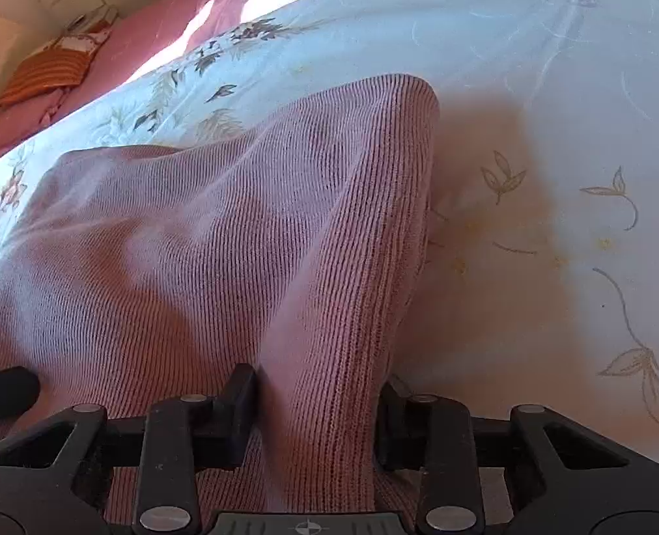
The image puts the spot at pixel (588, 107) at a depth of 0.185 m.
The image puts the spot at pixel (355, 246) at a depth of 0.125 m.
The image puts the spot at pixel (453, 295) at a depth of 0.167 m.
The image puts the spot at pixel (42, 75) at a depth of 1.479 m.
The image puts the spot at pixel (247, 380) at a depth of 0.119 m.
The image puts the spot at pixel (655, 269) at a depth of 0.138 m.
